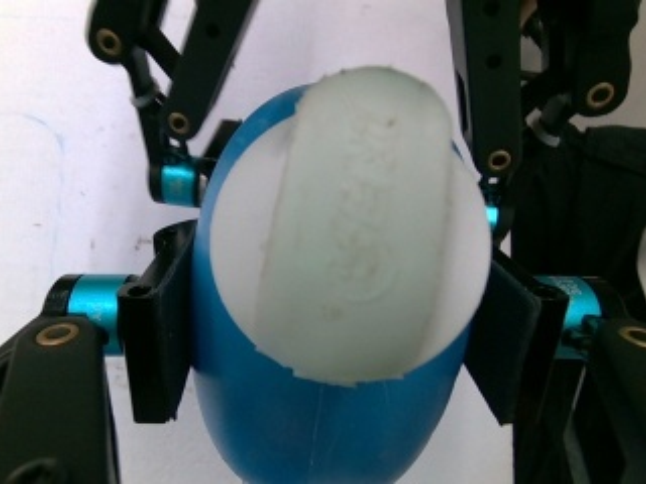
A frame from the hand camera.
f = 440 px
the surface at (103, 283) / the surface at (439, 436) distance - 25.6 centimeters
the surface at (204, 93) depth beyond the surface at (103, 283) - 4.0 centimeters
depth at the surface at (101, 238) - 27.3 centimeters
foreground pick, the surface at (35, 49) vs the white cap at (348, 236) - The white cap at (348, 236)
the surface at (194, 43) camera depth - 11.6 centimeters
the surface at (257, 301) depth value - 6.6 centimeters
the surface at (439, 436) distance to camera - 28.1 centimeters
spatial distance the surface at (35, 49) to the white cap at (348, 236) - 32.8 centimeters
